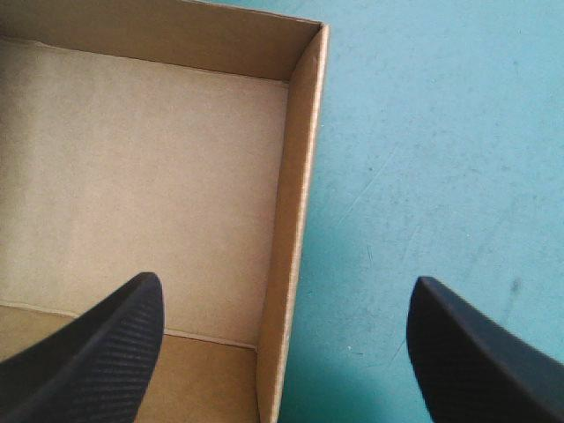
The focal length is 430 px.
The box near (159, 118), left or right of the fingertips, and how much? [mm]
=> Close to 83 mm left.
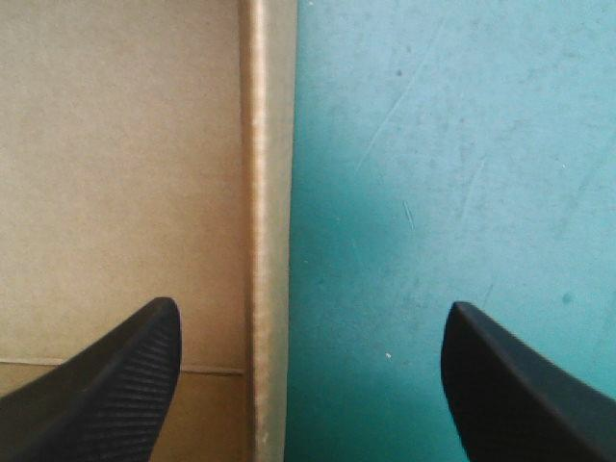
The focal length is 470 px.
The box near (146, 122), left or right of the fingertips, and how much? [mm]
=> Close to 66 mm left.
